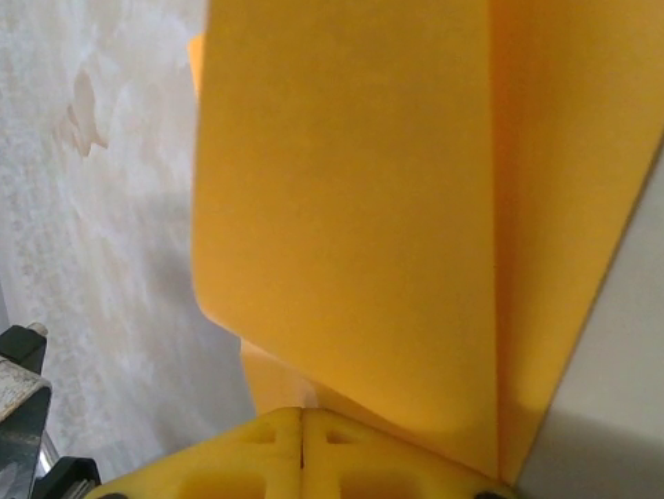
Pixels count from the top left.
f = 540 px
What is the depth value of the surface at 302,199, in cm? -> 6.7 cm
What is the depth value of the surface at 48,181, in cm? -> 25.3 cm
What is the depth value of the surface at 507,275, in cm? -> 6.1 cm
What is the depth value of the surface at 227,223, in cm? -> 7.4 cm
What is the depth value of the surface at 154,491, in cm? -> 6.4 cm
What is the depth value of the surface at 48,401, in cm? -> 10.8 cm
